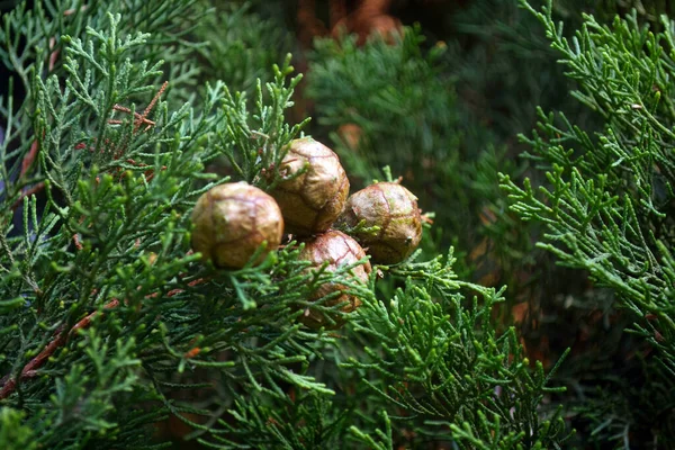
<question>Let me know whether the cluster of cones is farther from the camera than 100mm. Write 1 for yes and 0 for no.</question>
<answer>1</answer>
<question>So how far is the cypress cone @ (311,188) from the cluster of cones @ (309,223)? In mm, please. A rough figure will do. Just the number.</question>
<answer>12</answer>
<question>Tell me the distance from the viewpoint to the cypress cone @ (311,188). In mm, please. A rough figure will do. Just the number.</question>
<answer>299</answer>
<question>How far back from the lens is the surface at (223,243)? In mm, please. A rough figure will do. Just the number.</question>
<answer>280</answer>
<question>If you measured straight from the surface at (339,267) to the surface at (153,215) with a ruler, what would you get? In mm, please. A rough figure will do. Just the number.</question>
<answer>59</answer>
<question>Please estimate how far the surface at (261,212) lies from the surface at (223,243). In mm, please. A rough figure will do. Just the number.</question>
<answer>14</answer>
